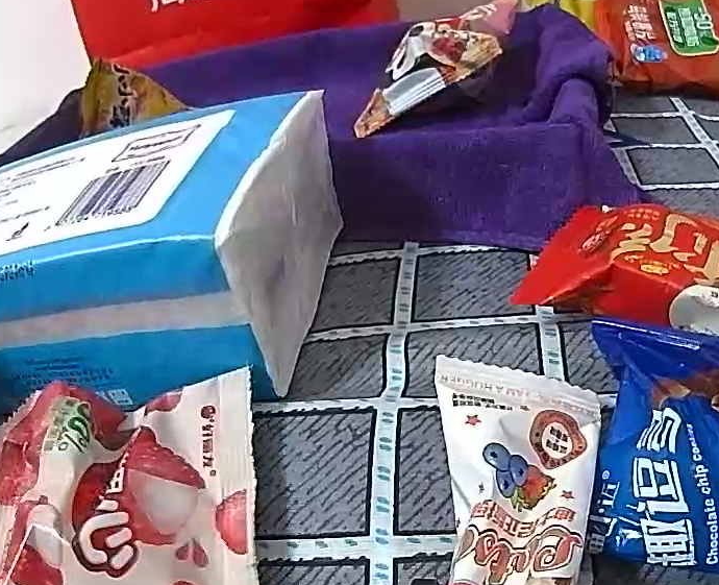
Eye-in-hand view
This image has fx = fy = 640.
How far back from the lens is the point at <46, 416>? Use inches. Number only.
5.9

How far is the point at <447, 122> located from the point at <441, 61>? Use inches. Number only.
1.2

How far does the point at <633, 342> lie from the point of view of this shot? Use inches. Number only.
5.4

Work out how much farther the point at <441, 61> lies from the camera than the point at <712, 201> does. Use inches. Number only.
2.9

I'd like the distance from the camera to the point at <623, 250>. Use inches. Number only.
6.3

